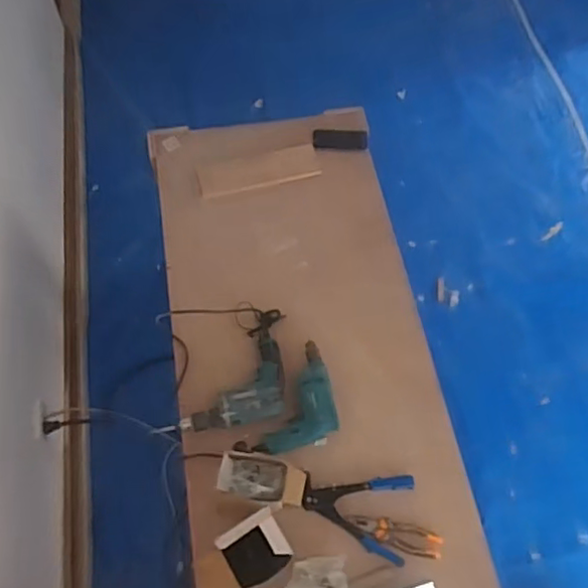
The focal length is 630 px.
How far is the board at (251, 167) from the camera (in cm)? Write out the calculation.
Edges: (198, 185), (318, 160)
True size parallel to the image plane ≈ 33.1 cm
Size in the image = √((318 − 198)² + (185 − 160)²) = 123 px
Distance from the camera = focal length × true size / size in the image = 630 × 33.1 / 123 = 169.5 cm
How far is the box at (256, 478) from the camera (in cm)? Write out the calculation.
Edges: (218, 471), (304, 488)
True size parallel to the image plane ≈ 18.3 cm
Size in the image = √((304 − 218)² + (488 − 471)²) = 88 px
Distance from the camera = focal length × true size / size in the image = 630 × 18.3 / 88 = 131.0 cm
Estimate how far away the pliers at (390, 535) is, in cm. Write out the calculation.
Edges: (347, 518), (442, 543)
True size parallel to the image plane ≈ 20.3 cm
Size in the image = √((442 − 347)² + (543 − 518)²) = 98 px
Distance from the camera = focal length × true size / size in the image = 630 × 20.3 / 98 = 130.5 cm
